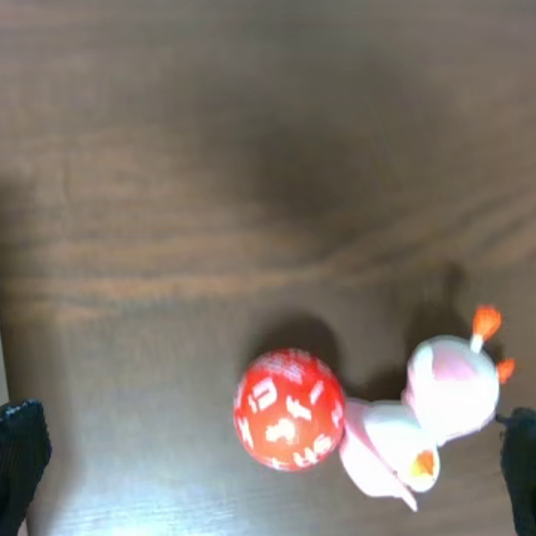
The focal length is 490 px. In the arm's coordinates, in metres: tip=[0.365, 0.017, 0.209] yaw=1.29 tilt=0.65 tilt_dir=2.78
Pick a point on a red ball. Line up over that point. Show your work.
Red ball: pixel (291, 399)
Spot straight below the gripper: (251, 400)
Offset right in the picture ~ 0.021 m
Offset up in the picture ~ 0.001 m
Picture right, in the arm's axes = (cos(yaw), sin(yaw)) = (cos(1.29), sin(1.29)) = (0.277, 0.961)
Picture up, in the arm's axes = (-sin(yaw), cos(yaw)) = (-0.961, 0.277)
Move = offset right * picture right + offset up * picture up = 0.021 * (0.277, 0.961) + 0.001 * (-0.961, 0.277) = (0.005, 0.020) m
Target = tip + move = (0.365, 0.017) + (0.005, 0.020) = (0.370, 0.037) m
Length of the move = sqrt(0.005**2 + 0.020**2) = 0.021 m
Lined up before moving (within 0.02 m)? 0.021 >= 0.02, so no
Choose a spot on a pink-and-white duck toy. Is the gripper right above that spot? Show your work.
Pink-and-white duck toy: pixel (396, 431)
Spot straight below the gripper: (251, 400)
Offset right in the picture ~ 0.081 m
Offset up in the picture ~ -0.017 m
Picture right, in the arm's axes = (cos(yaw), sin(yaw)) = (cos(1.29), sin(1.29)) = (0.277, 0.961)
Picture up, in the arm's axes = (-sin(yaw), cos(yaw)) = (-0.961, 0.277)
Move = offset right * picture right + offset up * picture up = 0.081 * (0.277, 0.961) + (-0.017) * (-0.961, 0.277) = (0.039, 0.073) m
Target = tip + move = (0.365, 0.017) + (0.039, 0.073) = (0.404, 0.090) m
Length of the move = sqrt(0.039**2 + 0.073**2) = 0.083 m
Lined up (within 0.02 m)? 0.083 >= 0.02, so no
